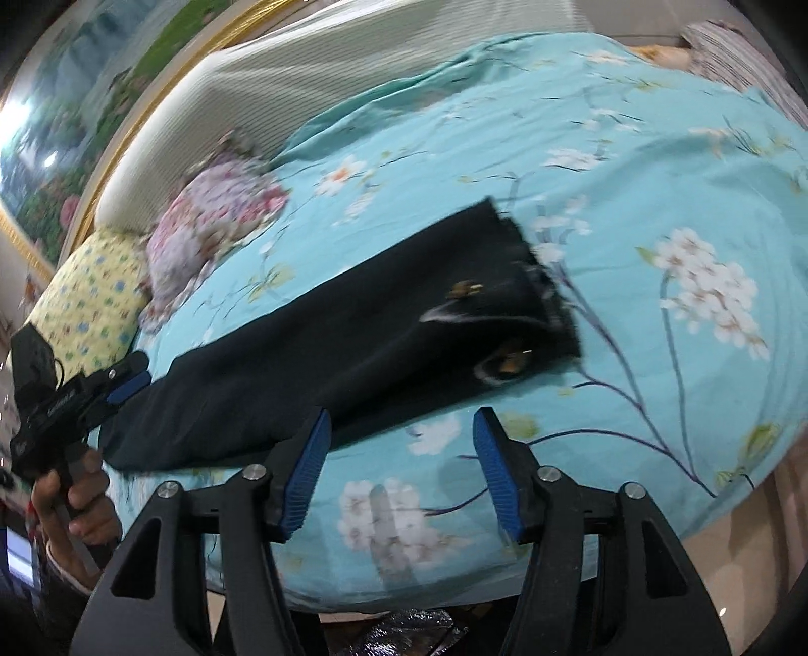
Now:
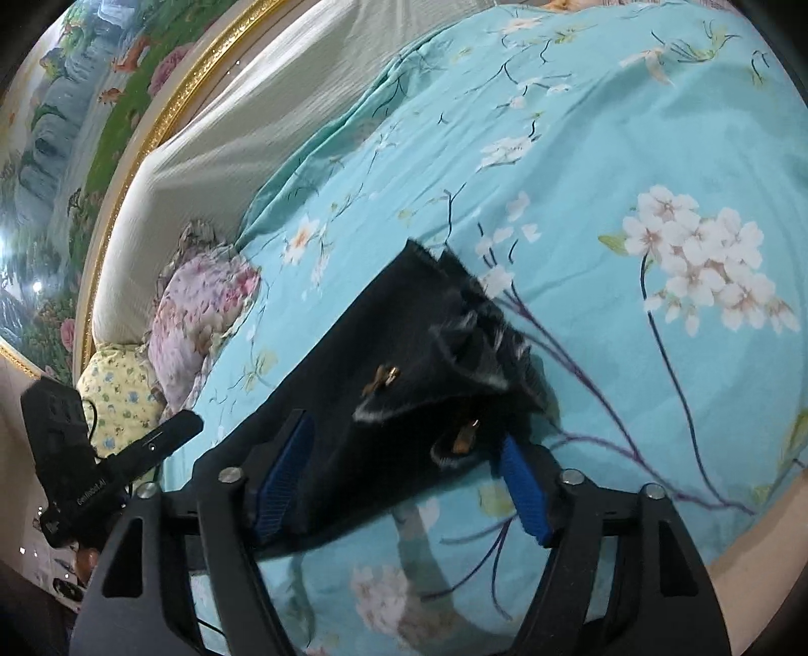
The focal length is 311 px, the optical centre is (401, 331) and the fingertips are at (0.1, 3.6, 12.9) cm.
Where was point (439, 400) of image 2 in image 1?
[513, 319]
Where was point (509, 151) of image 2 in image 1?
[575, 160]
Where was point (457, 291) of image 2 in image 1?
[524, 248]
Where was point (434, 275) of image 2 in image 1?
[501, 231]
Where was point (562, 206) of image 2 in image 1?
[612, 217]
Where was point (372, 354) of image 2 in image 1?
[424, 284]
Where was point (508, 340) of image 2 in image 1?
[556, 297]
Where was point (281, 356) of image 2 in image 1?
[299, 273]
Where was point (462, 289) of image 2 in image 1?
[524, 249]
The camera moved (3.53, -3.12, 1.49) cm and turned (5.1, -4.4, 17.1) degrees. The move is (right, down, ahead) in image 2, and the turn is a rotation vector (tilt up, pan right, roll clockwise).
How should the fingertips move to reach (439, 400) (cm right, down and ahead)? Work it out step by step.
Match in image 1: (513, 319)
Lens distortion: small
With the camera's turn undone = (513, 319) rotated by (-5.1, 4.4, -17.1) degrees = (535, 309)
Parallax in x = 535 − 439 = 96 px
Pixels from centre = 535 − 401 = 134 px
Depth = (focal length × move right − pixels from centre × move ahead) / parallax = (311 × 3.53 − 134 × 1.49) / 96 = (1097.83 − 199.66) / 96 = 898.17 / 96 = 9.4 cm
Right of the camera = (x − centre x) × depth / focal length = (439 − 401) × 9.4 / 311 = 1.1 cm
Down from the camera = (y − centre y) × depth / focal length = (400 − 331) × 9.4 / 311 = 2.1 cm
Offset = (right, down, depth) − fingertips = (1.1, 2.1, 9.4) − (0.1, 3.6, 12.9) = (1.0, -1.5, -3.5) cm
Would closing now pinch that exact spot? no
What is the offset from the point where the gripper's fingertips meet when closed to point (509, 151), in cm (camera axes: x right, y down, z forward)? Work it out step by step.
Match in image 1: (575, 160)
Lens distortion: too large to triangulate
Depth ≈ 18.1 cm
Right of the camera ≈ 7.6 cm
Down from the camera ≈ -12.7 cm
Offset = (right, down, depth) − fingertips = (7.6, -12.7, 18.1) − (0.1, 3.6, 12.9) = (7.5, -16.3, 5.2) cm
Would closing now pinch that exact spot? no
